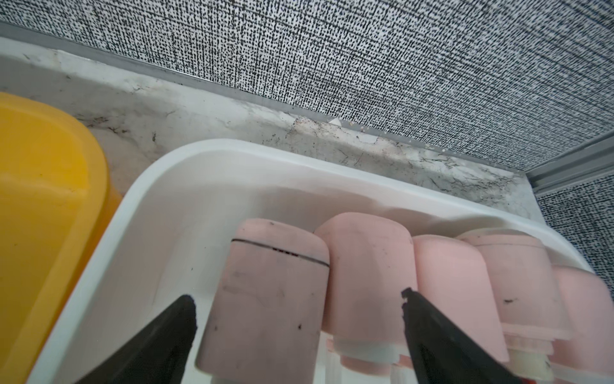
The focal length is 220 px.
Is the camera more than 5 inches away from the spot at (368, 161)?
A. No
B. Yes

B

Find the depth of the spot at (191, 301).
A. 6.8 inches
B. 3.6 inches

B

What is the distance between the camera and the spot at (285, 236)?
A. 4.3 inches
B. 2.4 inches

A

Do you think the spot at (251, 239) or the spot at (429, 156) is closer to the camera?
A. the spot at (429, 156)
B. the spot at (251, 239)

B

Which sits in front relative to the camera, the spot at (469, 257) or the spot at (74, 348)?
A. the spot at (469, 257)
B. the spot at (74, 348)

B

